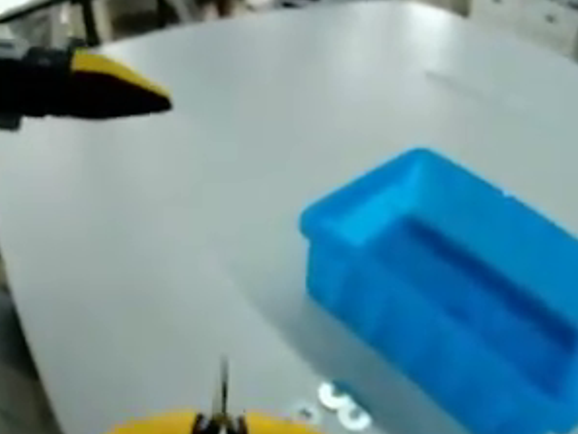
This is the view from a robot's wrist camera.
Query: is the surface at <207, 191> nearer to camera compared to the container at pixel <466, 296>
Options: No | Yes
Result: No
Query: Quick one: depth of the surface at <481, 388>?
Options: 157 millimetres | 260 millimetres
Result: 157 millimetres
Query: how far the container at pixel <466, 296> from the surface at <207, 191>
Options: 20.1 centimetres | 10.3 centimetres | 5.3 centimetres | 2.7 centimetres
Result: 20.1 centimetres
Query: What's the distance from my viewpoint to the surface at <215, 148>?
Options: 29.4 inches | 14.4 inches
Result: 14.4 inches
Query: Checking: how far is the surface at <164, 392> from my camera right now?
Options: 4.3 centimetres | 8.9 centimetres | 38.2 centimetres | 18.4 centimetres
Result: 18.4 centimetres
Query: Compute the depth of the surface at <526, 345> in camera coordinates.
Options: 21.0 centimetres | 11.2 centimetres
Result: 21.0 centimetres
